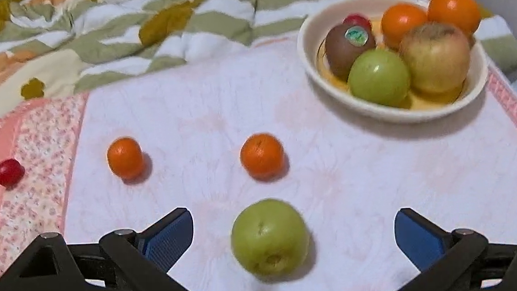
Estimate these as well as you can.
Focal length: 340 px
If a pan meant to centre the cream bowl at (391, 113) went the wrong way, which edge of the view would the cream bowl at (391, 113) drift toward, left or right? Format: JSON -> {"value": "right"}
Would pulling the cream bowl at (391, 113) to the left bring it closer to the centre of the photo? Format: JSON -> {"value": "yes"}
